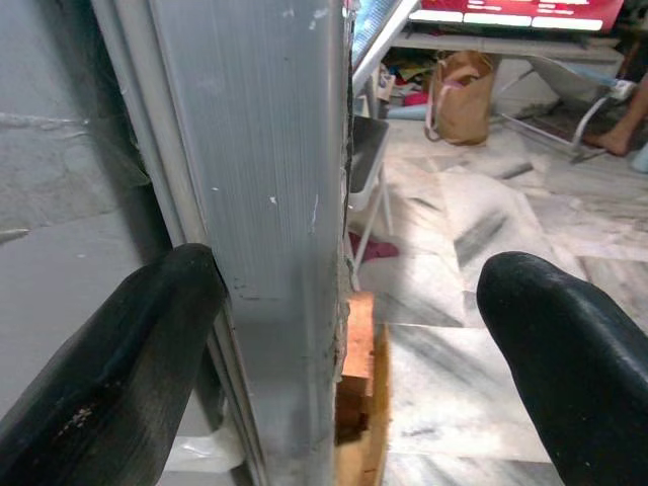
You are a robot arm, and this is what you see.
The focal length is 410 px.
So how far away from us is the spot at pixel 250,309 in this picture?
11.8 centimeters

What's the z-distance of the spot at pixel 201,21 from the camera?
6.8 centimeters

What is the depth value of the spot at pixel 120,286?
7.6 centimeters

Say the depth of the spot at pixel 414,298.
107.8 centimeters

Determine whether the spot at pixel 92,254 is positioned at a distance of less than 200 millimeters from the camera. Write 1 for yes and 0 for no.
1

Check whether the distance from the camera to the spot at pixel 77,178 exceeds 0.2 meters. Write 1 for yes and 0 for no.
0

